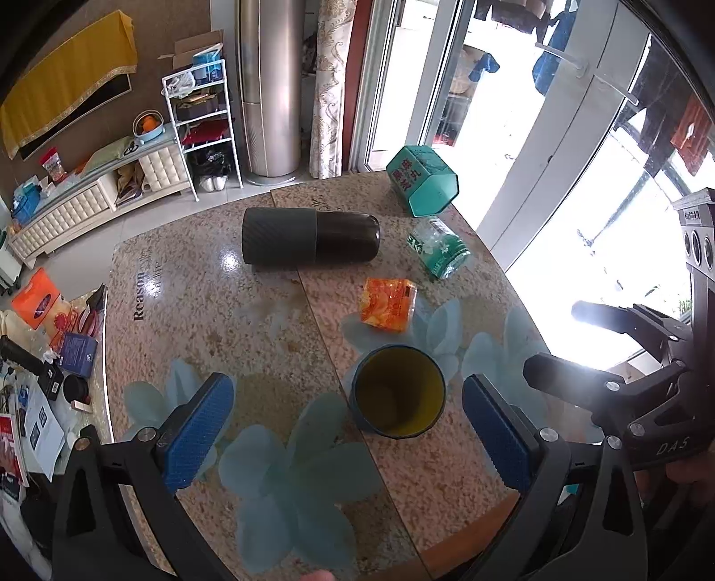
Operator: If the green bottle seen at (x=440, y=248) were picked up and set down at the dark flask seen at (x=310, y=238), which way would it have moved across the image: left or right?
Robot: Left.
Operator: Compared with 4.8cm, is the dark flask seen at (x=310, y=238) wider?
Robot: Yes.
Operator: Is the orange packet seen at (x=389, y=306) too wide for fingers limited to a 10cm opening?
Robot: No.
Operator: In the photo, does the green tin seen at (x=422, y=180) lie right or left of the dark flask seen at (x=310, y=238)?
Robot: Right.
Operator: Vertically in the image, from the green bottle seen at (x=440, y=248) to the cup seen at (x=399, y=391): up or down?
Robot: Down.
